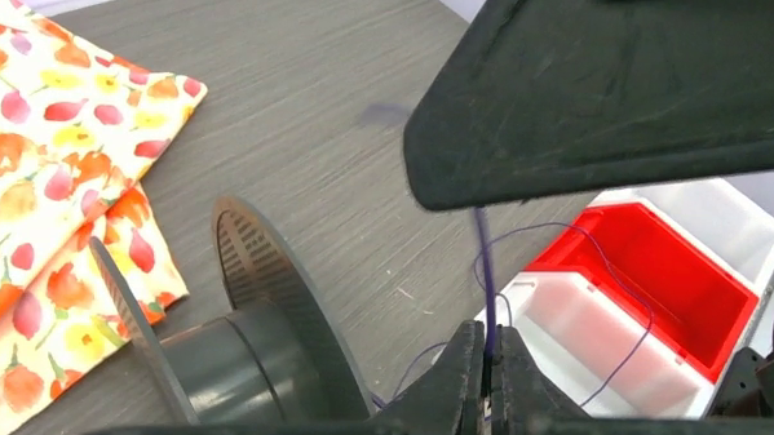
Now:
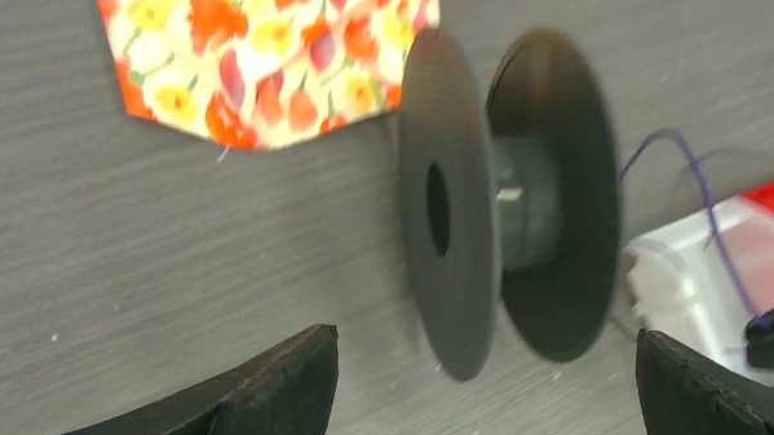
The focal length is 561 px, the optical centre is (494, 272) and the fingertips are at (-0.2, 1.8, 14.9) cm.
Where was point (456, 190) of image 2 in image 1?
[175, 411]
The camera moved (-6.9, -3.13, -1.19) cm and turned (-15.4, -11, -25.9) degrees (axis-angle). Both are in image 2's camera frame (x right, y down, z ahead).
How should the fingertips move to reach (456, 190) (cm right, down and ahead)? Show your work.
In image 1: (175, 411)
Lens distortion: small
Without the rotation = (175, 411) rotated by (15.4, 11, 25.9) degrees = (309, 140)
Disparity in x = 309 - 456 = -147 px
Pixels from centre = 309 - 494 = -185 px
Depth = (focal length × move right - pixels from centre × move ahead) / disparity = (561 × (-6.9) - (-185) × (-1.19)) / (-147) = (-3870.9 - 220.15) / (-147) = -4091.05 / (-147) = 27.8 cm
Right of the camera = (x - centre x) × depth / focal length = (456 - 494) × 27.8 / 561 = -1.9 cm
Down from the camera = (y - centre y) × depth / focal length = (190 - 272) × 27.8 / 561 = -4.1 cm
From the fingertips = (right, down, depth) - fingertips = (-1.9, -4.1, 27.8) - (-0.2, 1.8, 14.9) = (-1.7, -5.9, 12.9) cm
Between the fingers? no
